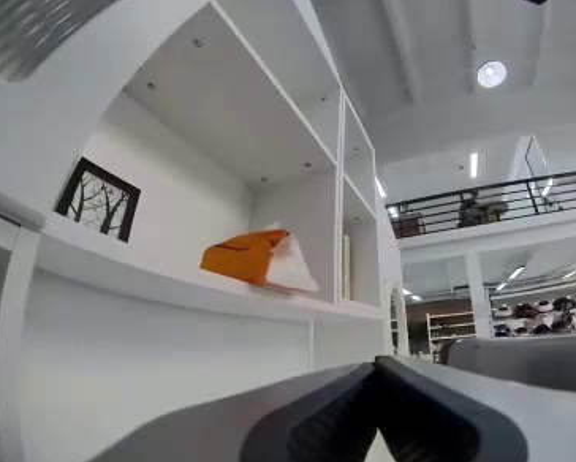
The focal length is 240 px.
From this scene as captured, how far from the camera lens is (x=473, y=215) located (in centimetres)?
327.3

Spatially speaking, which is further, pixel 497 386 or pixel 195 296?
pixel 195 296

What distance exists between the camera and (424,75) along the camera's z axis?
10.798 feet

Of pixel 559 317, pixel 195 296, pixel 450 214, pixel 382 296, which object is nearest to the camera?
pixel 195 296

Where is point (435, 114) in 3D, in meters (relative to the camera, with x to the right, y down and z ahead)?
(2.675, -2.322, 3.728)

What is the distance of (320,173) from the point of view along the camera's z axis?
53.7 centimetres

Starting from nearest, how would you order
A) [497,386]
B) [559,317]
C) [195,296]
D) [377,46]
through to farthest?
1. [497,386]
2. [195,296]
3. [559,317]
4. [377,46]

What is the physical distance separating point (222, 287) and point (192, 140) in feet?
1.224

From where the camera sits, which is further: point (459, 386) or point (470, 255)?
point (470, 255)

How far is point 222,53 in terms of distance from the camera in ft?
1.033

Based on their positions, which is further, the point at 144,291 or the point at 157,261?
the point at 144,291

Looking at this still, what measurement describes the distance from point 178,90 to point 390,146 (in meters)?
4.908

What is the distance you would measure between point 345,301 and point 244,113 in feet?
1.296

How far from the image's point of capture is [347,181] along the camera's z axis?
556 mm

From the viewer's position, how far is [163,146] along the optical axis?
0.448m

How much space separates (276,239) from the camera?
291 millimetres

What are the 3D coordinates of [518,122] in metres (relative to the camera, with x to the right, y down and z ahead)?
(4.311, -2.319, 3.063)

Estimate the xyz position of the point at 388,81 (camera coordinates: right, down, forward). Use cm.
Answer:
(161.3, -270.8, 360.3)

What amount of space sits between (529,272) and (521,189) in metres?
1.691

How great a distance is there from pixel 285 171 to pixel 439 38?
4352mm

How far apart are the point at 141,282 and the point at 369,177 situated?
73.7 cm

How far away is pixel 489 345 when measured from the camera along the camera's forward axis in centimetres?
6.8

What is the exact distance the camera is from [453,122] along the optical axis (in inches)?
144.58
